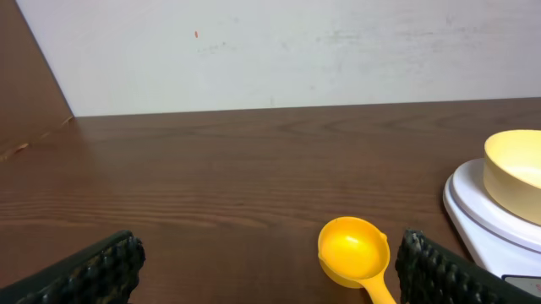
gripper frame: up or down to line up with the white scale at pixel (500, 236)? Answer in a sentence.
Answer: Go down.
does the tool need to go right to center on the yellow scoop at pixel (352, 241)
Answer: yes
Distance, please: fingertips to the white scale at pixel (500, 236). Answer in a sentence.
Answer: The fingertips are 26.6 cm from the white scale.
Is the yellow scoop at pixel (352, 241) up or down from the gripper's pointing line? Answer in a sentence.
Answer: Move the gripper down.
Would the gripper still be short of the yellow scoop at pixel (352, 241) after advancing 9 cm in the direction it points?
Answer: yes
